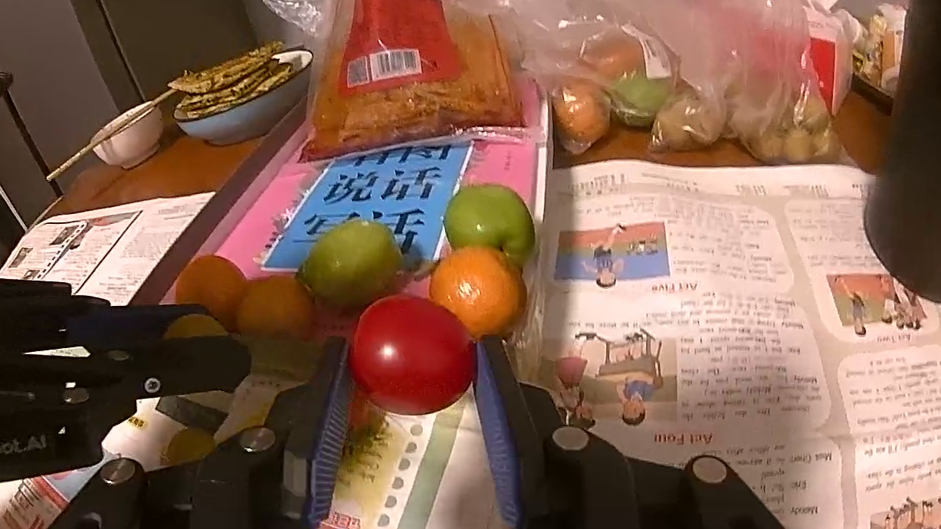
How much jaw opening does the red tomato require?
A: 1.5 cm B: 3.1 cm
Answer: B
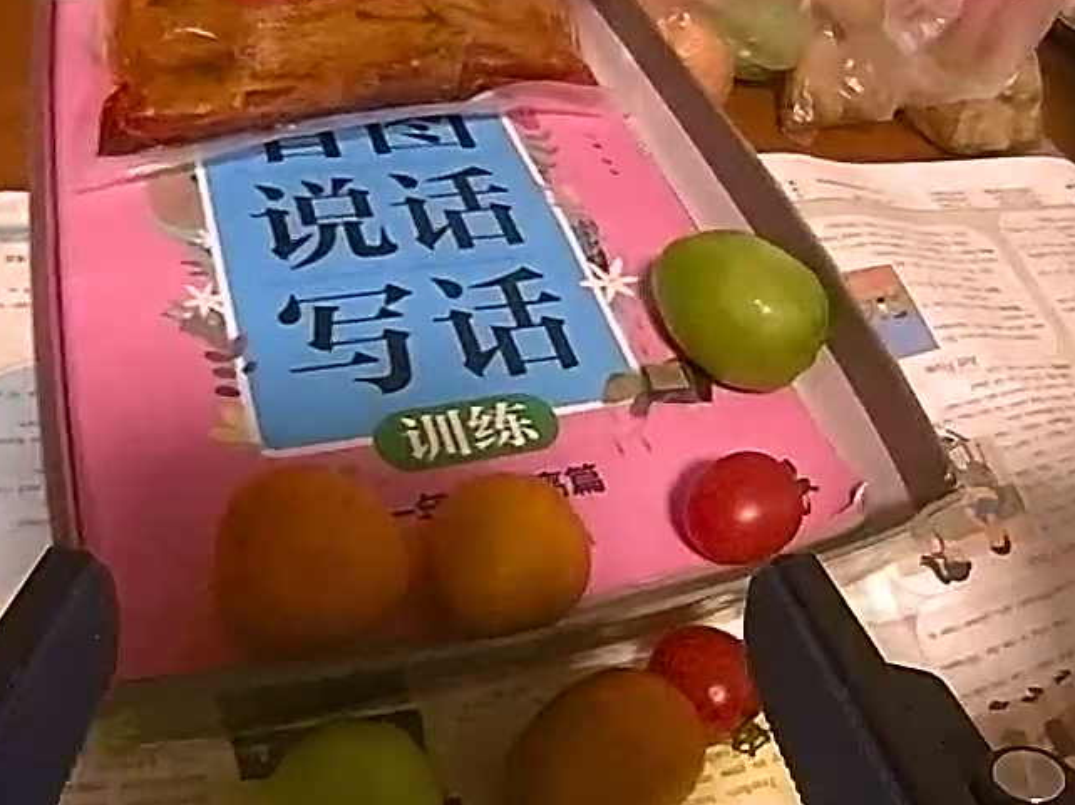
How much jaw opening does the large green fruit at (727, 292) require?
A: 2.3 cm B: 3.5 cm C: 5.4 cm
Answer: C
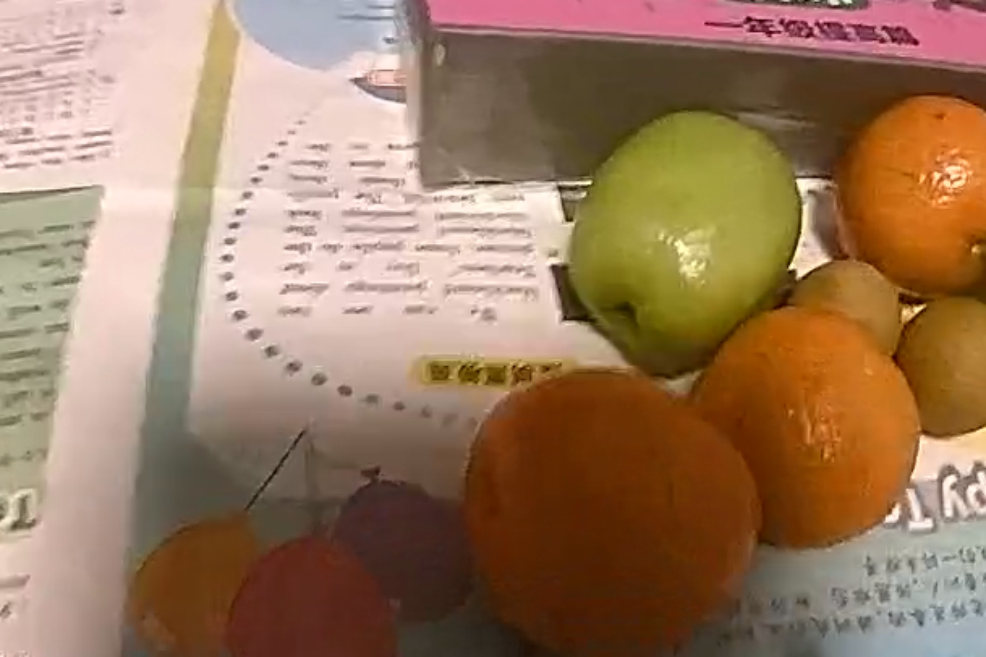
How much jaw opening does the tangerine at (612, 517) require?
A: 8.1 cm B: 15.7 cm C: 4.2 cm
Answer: C
